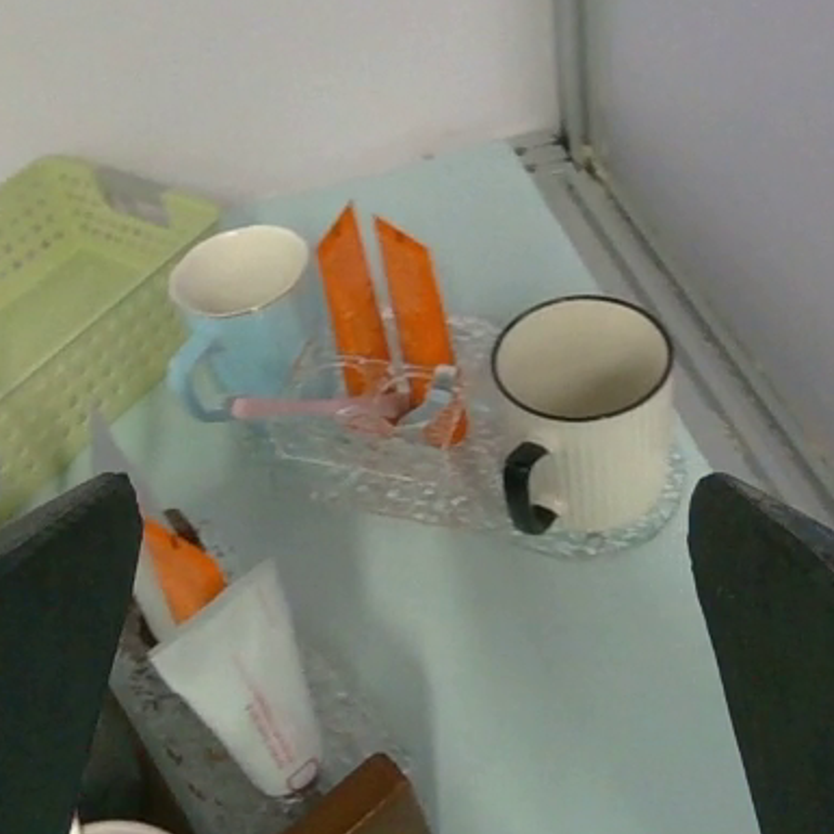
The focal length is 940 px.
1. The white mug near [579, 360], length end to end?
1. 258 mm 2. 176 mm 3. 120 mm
3
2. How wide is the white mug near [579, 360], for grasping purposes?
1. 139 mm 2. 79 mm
2
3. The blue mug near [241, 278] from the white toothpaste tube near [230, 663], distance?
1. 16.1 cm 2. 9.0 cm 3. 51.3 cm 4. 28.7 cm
4
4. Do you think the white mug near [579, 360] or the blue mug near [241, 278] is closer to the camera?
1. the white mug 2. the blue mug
1
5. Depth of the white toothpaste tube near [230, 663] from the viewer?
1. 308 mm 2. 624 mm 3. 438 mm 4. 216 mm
1
